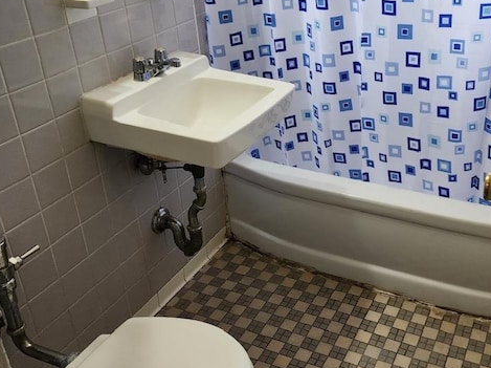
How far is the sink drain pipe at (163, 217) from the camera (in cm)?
193.0
